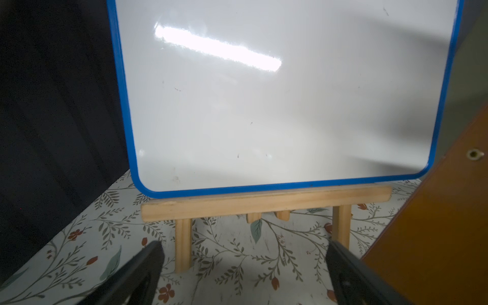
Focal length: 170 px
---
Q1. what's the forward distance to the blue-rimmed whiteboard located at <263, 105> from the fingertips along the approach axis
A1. Roughly 3.3 inches ahead of the tips.

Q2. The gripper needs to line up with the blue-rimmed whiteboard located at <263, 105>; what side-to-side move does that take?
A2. Probably 0.7 inches to the right.

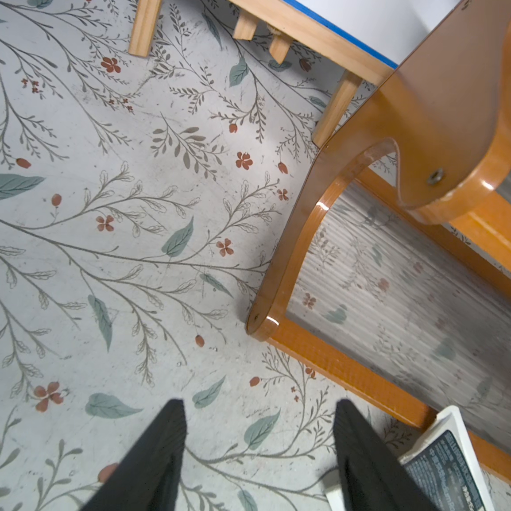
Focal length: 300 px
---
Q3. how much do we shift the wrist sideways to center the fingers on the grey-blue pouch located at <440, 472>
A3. From here, 5.2 inches to the right.

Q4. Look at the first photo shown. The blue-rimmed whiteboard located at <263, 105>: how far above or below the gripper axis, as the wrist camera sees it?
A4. A correction of 2.2 inches up.

